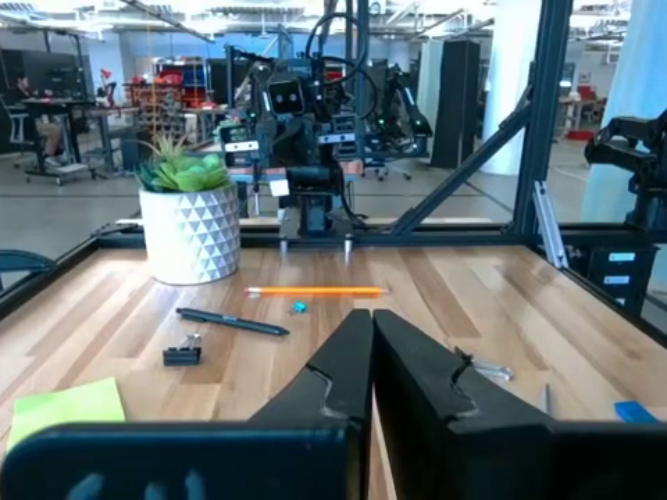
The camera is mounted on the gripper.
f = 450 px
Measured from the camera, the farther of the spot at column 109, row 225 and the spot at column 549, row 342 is the spot at column 109, row 225.
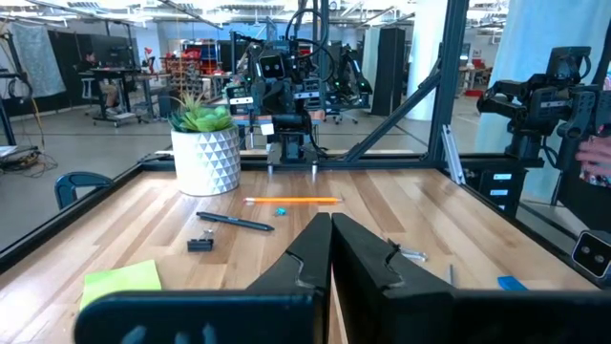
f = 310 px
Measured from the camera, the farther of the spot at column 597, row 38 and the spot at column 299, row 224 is the spot at column 597, row 38.
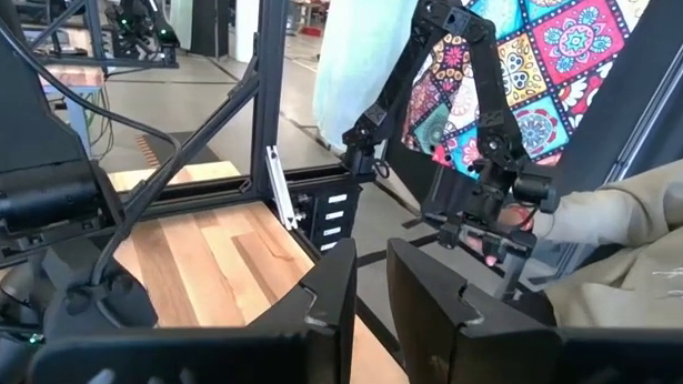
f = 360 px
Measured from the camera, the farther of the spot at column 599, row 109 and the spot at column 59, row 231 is the spot at column 599, row 109.
